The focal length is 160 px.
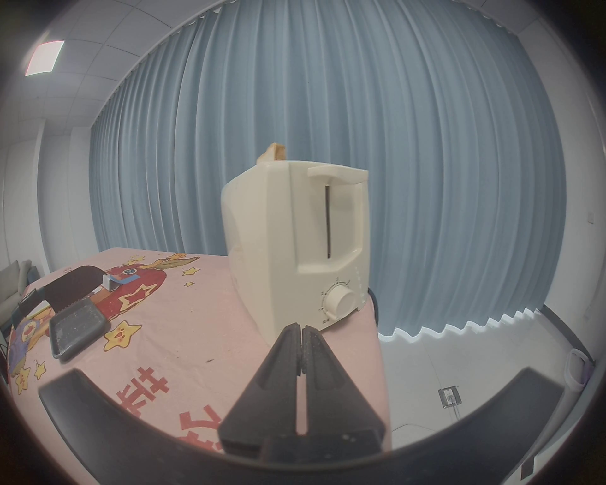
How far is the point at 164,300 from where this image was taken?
0.672 feet

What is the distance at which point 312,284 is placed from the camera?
0.132 metres

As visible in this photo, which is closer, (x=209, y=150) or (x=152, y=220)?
(x=209, y=150)

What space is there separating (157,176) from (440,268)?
1.996m

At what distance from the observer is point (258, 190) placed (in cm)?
11.1

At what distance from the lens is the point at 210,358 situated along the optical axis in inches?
4.75

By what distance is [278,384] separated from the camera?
4.9 centimetres

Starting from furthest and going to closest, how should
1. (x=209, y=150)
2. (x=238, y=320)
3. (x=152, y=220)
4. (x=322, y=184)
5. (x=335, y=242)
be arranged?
(x=152, y=220)
(x=209, y=150)
(x=238, y=320)
(x=335, y=242)
(x=322, y=184)

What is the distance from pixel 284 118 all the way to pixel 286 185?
828 millimetres

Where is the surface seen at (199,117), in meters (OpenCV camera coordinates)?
(-0.647, -0.785, 0.768)

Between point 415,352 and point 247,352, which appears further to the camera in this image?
point 415,352

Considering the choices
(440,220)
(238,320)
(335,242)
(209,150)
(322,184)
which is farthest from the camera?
(209,150)

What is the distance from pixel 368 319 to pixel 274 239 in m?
0.142

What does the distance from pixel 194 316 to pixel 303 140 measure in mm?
832

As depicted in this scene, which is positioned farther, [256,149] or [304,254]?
[256,149]

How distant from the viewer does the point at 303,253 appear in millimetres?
125

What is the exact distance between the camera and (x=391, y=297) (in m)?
0.854

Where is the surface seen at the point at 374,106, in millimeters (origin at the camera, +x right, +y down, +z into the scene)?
(341, -649, 609)

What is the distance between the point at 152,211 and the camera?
3.492 feet

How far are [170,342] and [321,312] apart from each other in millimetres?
168

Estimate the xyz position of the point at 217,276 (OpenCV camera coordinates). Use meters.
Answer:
(-0.163, 0.065, 0.288)

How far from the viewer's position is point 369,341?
140 millimetres

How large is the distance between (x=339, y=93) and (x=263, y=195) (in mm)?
892
